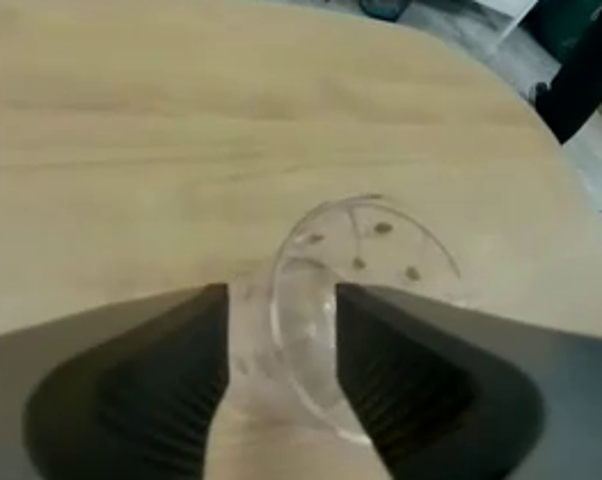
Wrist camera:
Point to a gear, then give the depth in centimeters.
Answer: No gear visible.
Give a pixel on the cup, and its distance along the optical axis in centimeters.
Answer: column 301, row 312, 20.0 centimetres
